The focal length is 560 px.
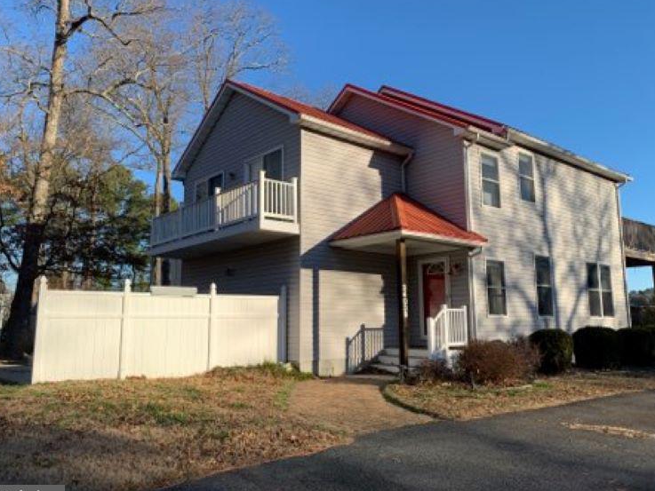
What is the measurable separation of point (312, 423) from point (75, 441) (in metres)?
3.04

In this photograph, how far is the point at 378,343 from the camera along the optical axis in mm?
15298

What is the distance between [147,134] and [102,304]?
21351 mm

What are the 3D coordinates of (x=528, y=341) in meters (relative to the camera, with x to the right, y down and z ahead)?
(4.98, 2.38, 13.84)

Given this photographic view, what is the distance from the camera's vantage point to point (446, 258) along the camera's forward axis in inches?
606

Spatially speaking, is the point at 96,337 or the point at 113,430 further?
the point at 96,337

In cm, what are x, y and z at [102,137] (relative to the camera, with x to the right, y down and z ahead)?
(-1169, -564, 2933)

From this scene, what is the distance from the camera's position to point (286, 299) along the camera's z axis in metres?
14.2

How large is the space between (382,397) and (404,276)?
3560 millimetres

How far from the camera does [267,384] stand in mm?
11947

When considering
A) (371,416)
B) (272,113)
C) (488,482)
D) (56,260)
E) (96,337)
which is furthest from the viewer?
(56,260)

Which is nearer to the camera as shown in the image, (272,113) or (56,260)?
(272,113)

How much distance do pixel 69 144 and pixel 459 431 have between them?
23244 mm

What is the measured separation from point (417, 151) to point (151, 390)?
1029 centimetres

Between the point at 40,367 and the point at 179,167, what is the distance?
10.9m

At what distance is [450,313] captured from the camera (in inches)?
538

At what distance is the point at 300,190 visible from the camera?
47.0ft

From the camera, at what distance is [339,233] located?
14.8m

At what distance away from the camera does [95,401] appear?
869cm

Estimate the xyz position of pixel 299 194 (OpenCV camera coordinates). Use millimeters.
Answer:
(-700, -1314, 14302)

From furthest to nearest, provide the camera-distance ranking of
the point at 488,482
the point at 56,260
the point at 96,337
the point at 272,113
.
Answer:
1. the point at 56,260
2. the point at 272,113
3. the point at 96,337
4. the point at 488,482

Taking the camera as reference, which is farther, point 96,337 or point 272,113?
point 272,113

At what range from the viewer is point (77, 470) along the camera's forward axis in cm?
530
